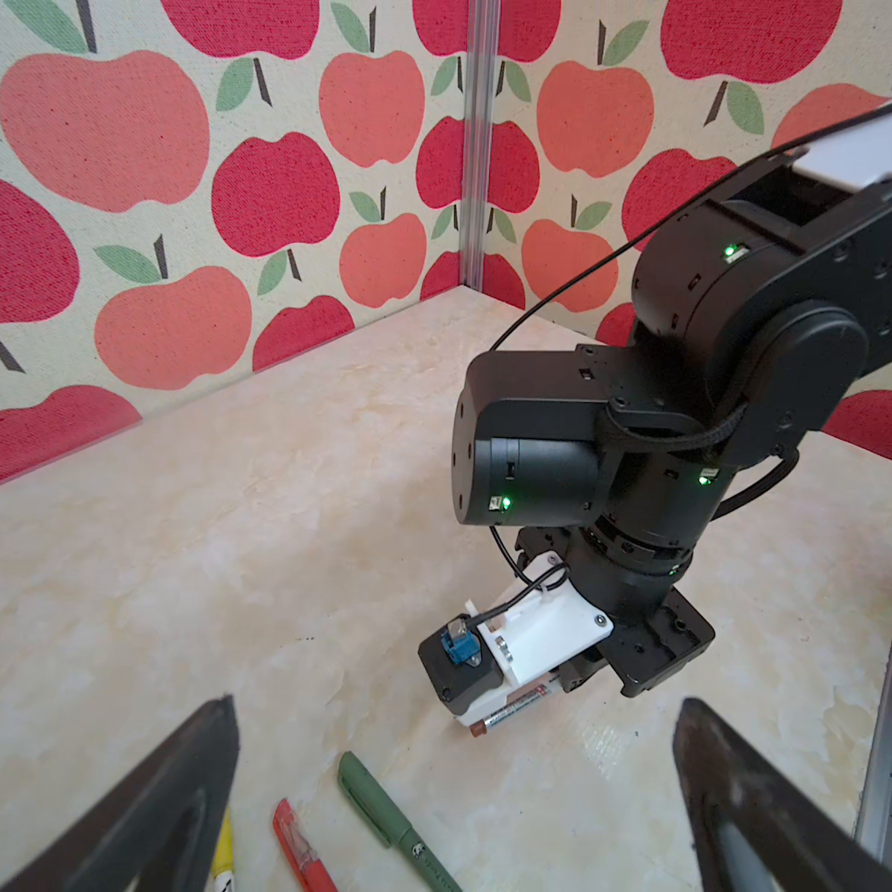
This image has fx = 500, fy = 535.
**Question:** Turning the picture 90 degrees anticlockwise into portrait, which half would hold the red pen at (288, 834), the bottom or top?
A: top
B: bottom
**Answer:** B: bottom

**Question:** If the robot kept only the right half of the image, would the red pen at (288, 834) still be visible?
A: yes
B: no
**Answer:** B: no

